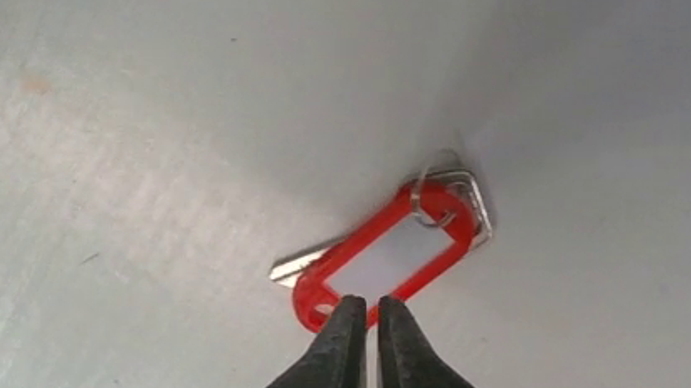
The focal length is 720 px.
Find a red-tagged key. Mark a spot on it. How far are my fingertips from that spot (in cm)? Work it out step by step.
Where the fingertips would meet: at (368, 309), depth ≈ 14.9 cm
Red-tagged key: at (390, 256), depth ≈ 17.1 cm
Ahead = object depth - fingertip depth = 17.1 - 14.9 = 2.2 cm
Right of the fingertips ≈ 0.5 cm
Down from the fingertips ≈ -1.0 cm
Distance = √(ahead² + right² + down²) = √(2.2² + 0.5² + (-1.0)²) = 2.5 cm
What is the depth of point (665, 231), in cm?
17.4
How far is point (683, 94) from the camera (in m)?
0.158
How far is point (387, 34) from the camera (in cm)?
14.7
